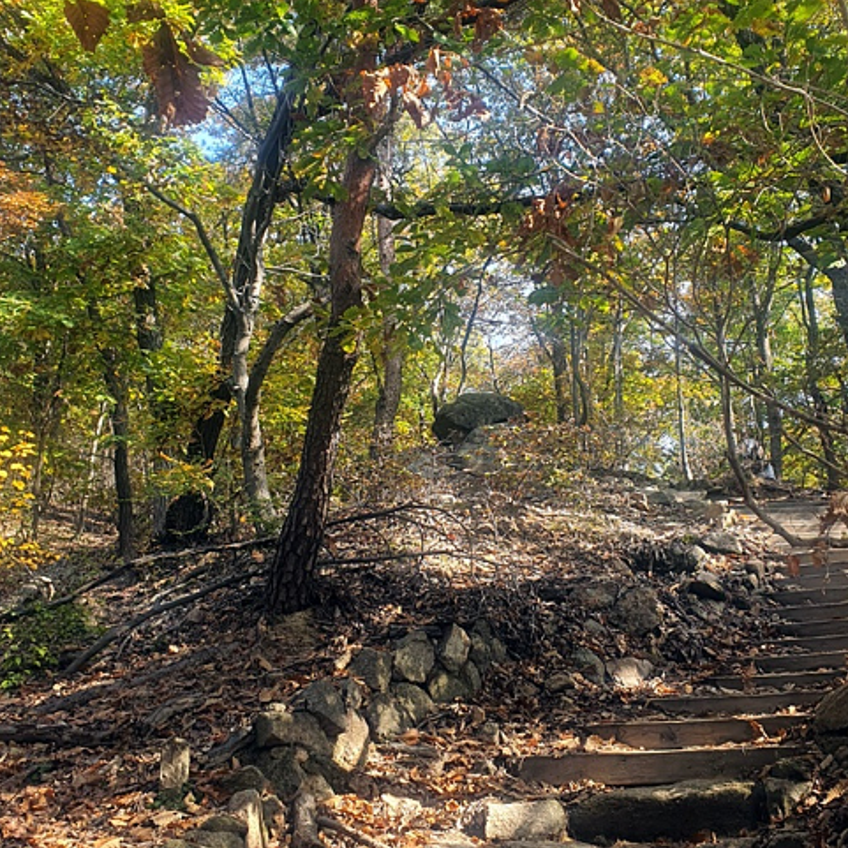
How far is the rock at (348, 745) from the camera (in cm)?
470.3
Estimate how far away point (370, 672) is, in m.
5.453
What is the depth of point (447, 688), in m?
5.688
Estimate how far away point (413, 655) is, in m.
5.707
